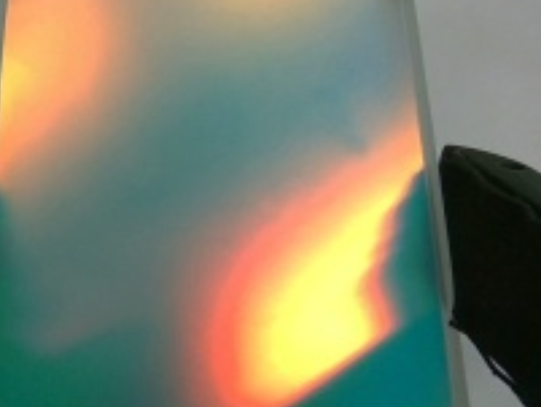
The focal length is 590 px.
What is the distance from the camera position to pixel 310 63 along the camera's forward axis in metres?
0.090

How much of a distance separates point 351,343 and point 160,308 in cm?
2.6

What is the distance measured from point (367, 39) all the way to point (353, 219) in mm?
29

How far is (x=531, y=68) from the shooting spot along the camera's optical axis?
0.622ft

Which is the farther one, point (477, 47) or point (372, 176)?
point (477, 47)

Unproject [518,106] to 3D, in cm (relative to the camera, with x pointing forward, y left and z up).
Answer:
(18.4, -7.0, 2.8)

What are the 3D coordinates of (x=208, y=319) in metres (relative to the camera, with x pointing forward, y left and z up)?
(0.079, 0.008, -0.015)

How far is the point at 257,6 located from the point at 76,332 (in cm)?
5.5

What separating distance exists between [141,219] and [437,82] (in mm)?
129

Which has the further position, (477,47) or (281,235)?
(477,47)

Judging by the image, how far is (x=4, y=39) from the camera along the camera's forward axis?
0.272 ft

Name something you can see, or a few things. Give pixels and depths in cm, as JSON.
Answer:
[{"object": "iridescent phone case", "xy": [208, 173], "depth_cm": 8.3}]

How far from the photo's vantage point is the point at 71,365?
0.075 meters

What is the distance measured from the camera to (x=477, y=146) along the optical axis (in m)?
0.177

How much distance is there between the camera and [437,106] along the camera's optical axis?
7.09 inches

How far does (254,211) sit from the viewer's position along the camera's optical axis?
83 millimetres

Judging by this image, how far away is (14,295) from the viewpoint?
7.5cm
